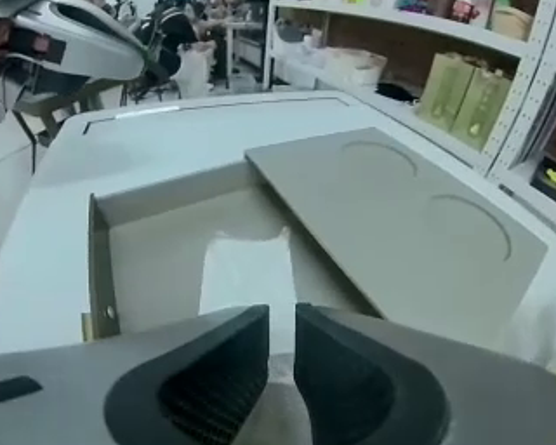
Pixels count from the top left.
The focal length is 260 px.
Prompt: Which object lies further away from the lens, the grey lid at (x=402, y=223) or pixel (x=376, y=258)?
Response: grey lid at (x=402, y=223)

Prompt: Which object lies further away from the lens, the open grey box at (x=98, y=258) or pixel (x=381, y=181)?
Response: pixel (x=381, y=181)

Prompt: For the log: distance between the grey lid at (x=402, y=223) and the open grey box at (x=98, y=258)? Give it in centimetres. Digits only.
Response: 21.9

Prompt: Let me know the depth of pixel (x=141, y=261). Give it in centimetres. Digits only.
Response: 19.8

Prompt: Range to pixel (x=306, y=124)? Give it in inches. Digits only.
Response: 16.4

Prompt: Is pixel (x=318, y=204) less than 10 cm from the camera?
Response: No.

